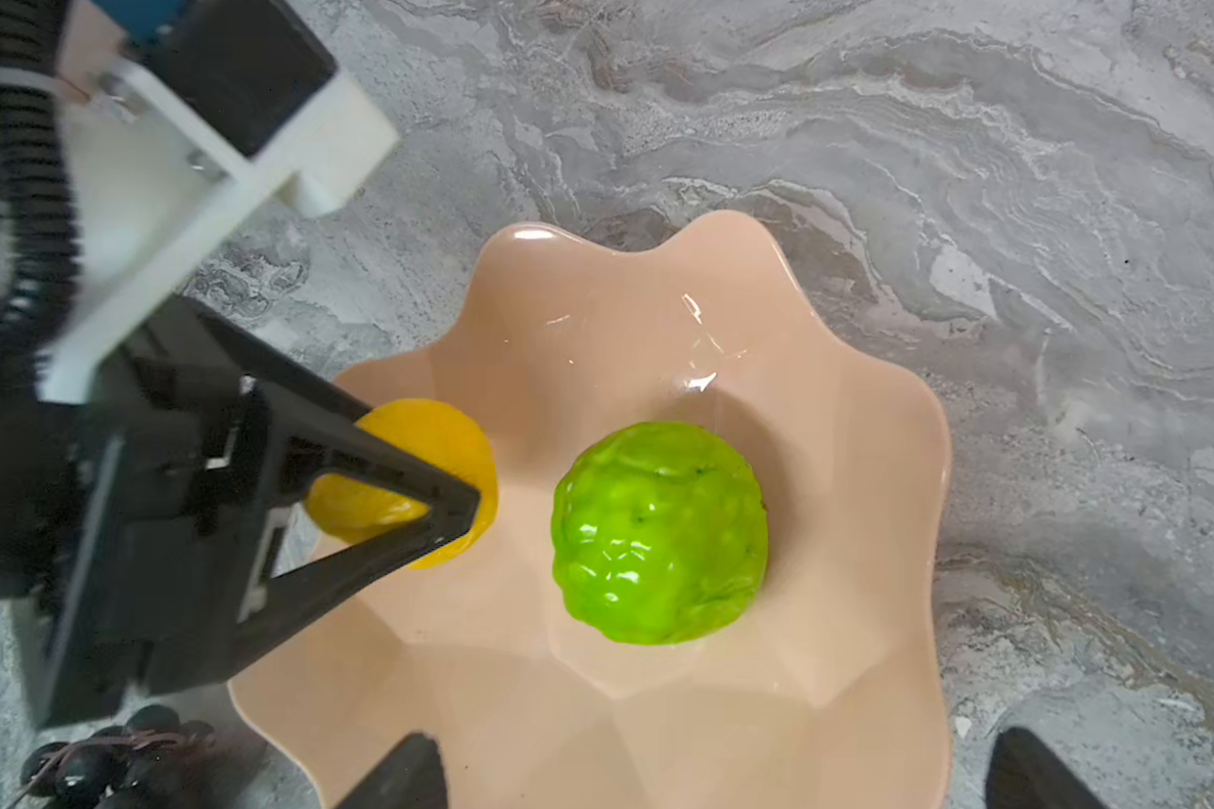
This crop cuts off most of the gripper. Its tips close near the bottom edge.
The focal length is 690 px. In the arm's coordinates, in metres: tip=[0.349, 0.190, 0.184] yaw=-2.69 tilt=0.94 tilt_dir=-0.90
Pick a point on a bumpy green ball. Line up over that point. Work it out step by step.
Bumpy green ball: pixel (658, 502)
Going straight down, the gripper lands at: (827, 744)
Offset right in the picture ≈ -0.040 m
Offset up in the picture ≈ 0.062 m
Picture right, in the arm's axes = (cos(yaw), sin(yaw)) = (cos(-2.69), sin(-2.69)) = (-0.900, -0.436)
Picture up, in the arm's axes = (-sin(yaw), cos(yaw)) = (0.436, -0.900)
Move = offset right × picture right + offset up × picture up = -0.040 × (-0.900, -0.436) + 0.062 × (0.436, -0.900) = (0.063, -0.038) m
Target = tip + move = (0.349, 0.190) + (0.063, -0.038) = (0.412, 0.152) m
Length of the move = √(0.063² + (-0.038)²) = 0.074 m
Lined up before moving (within 0.02 m)? 0.074 ≥ 0.02, so no
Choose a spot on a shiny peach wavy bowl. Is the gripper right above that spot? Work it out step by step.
Shiny peach wavy bowl: pixel (678, 788)
Going straight down, the gripper lands at: (827, 744)
Offset right in the picture ≈ -0.053 m
Offset up in the picture ≈ -0.013 m
Picture right, in the arm's axes = (cos(yaw), sin(yaw)) = (cos(-2.69), sin(-2.69)) = (-0.900, -0.436)
Picture up, in the arm's axes = (-sin(yaw), cos(yaw)) = (0.436, -0.900)
Move = offset right × picture right + offset up × picture up = -0.053 × (-0.900, -0.436) + (-0.013) × (0.436, -0.900) = (0.042, 0.035) m
Target = tip + move = (0.349, 0.190) + (0.042, 0.035) = (0.391, 0.225) m
Length of the move = √(0.042² + 0.035²) = 0.055 m
Lined up (within 0.02 m)? 0.055 ≥ 0.02, so no
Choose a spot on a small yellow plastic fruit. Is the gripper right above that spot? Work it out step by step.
Small yellow plastic fruit: pixel (419, 425)
Going straight down, the gripper lands at: (827, 744)
Offset right in the picture ≈ -0.114 m
Offset up in the picture ≈ 0.086 m
Picture right, in the arm's axes = (cos(yaw), sin(yaw)) = (cos(-2.69), sin(-2.69)) = (-0.900, -0.436)
Picture up, in the arm's axes = (-sin(yaw), cos(yaw)) = (0.436, -0.900)
Move = offset right × picture right + offset up × picture up = -0.114 × (-0.900, -0.436) + 0.086 × (0.436, -0.900) = (0.140, -0.028) m
Target = tip + move = (0.349, 0.190) + (0.140, -0.028) = (0.489, 0.162) m
Length of the move = √(0.140² + (-0.028)²) = 0.143 m
Lined up (within 0.02 m)? 0.143 ≥ 0.02, so no
